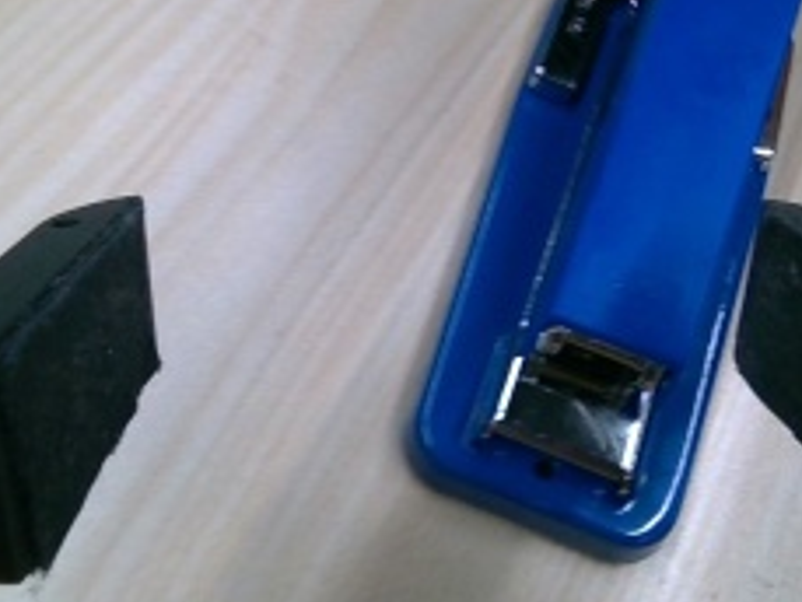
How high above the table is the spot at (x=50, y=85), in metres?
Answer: 0.000
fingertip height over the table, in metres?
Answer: 0.042
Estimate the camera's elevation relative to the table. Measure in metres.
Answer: 0.141
